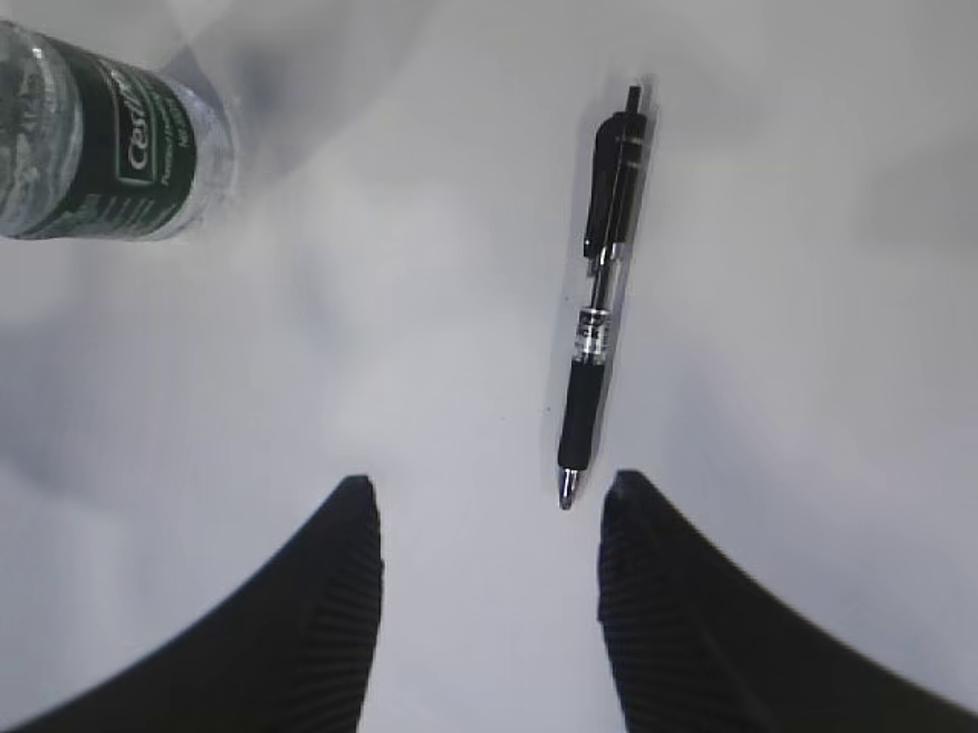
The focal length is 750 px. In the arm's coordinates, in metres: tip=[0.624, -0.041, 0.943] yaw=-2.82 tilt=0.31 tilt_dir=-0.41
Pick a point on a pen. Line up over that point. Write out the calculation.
Pen: at (619, 145)
Going straight down, the gripper lands at: (574, 321)
Error right in the picture ≈ 0.012 m
Error up in the picture ≈ 0.059 m
Picture right, in the arm's axes = (cos(yaw), sin(yaw)) = (cos(-2.82), sin(-2.82)) = (-0.949, -0.316)
Picture up, in the arm's axes = (-sin(yaw), cos(yaw)) = (0.316, -0.949)
Move = error right × picture right + error up × picture up = 0.012 × (-0.949, -0.316) + 0.059 × (0.316, -0.949) = (0.007, -0.060) m
Target = tip + move = (0.624, -0.041) + (0.007, -0.060) = (0.631, -0.101) m
Length of the move = √(0.007² + (-0.060)²) = 0.060 m
Lined up to begin with (within 0.02 m)? 0.060 ≥ 0.02, so no
